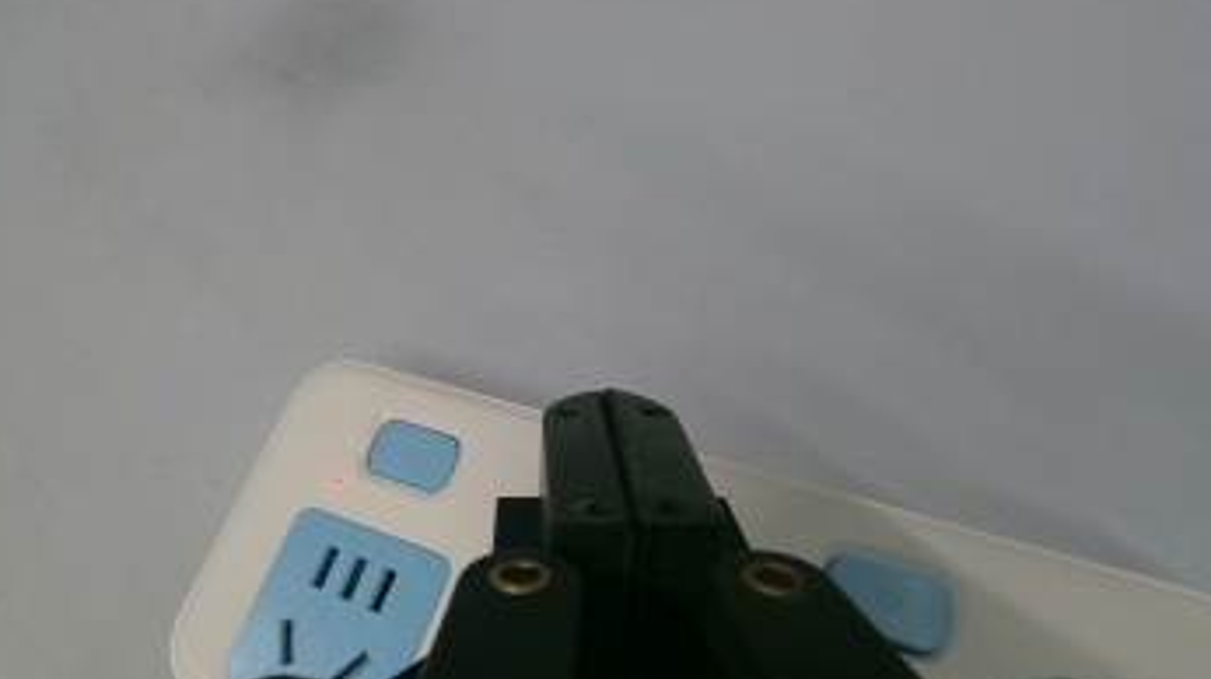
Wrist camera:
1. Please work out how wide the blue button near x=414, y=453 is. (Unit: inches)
roughly 0.4 inches
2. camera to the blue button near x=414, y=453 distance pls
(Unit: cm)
roughly 14.2 centimeters
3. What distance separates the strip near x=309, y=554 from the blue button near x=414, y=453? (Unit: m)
roughly 0.026 meters
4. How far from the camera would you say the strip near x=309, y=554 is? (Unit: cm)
roughly 13.8 centimeters
